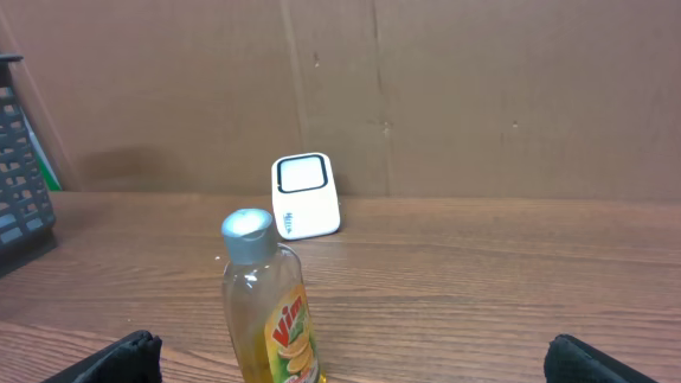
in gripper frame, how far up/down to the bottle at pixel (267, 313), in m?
0.085m down
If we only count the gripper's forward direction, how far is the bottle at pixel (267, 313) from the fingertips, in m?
About 0.119m
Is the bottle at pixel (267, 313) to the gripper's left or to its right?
Left
